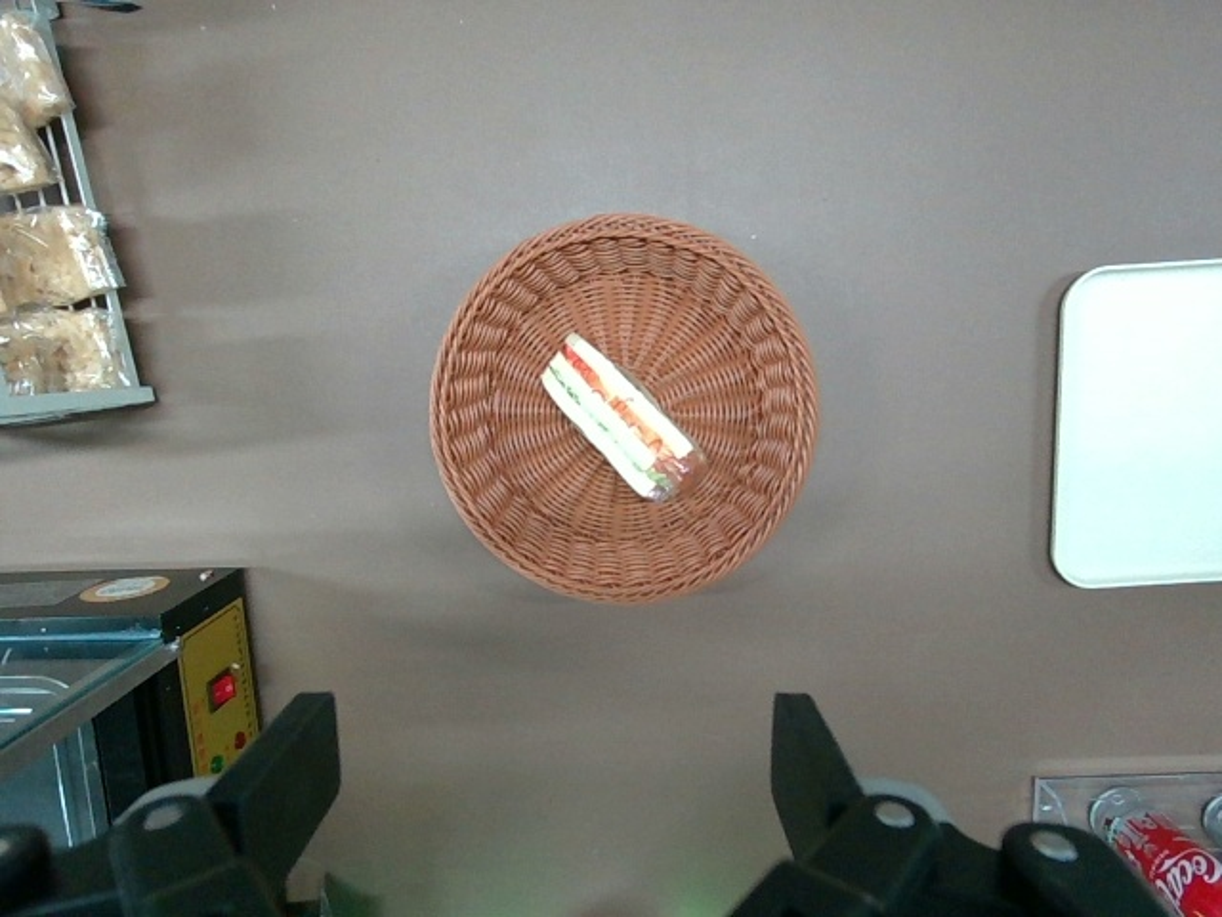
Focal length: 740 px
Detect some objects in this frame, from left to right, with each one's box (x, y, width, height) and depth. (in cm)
1. gray wire rack: [0, 0, 155, 426]; 57.7 cm
2. packaged bread: [0, 204, 122, 105]; 56.5 cm
3. packaged bread: [0, 308, 132, 87]; 56.7 cm
4. black yellow toaster oven: [0, 567, 260, 279]; 47.3 cm
5. brown wicker basket: [430, 214, 387, 390]; 58.5 cm
6. packaged bread: [540, 334, 166, 168]; 51.9 cm
7. white tray: [1052, 260, 170, 328]; 60.8 cm
8. red soda can: [1090, 787, 132, 130]; 59.0 cm

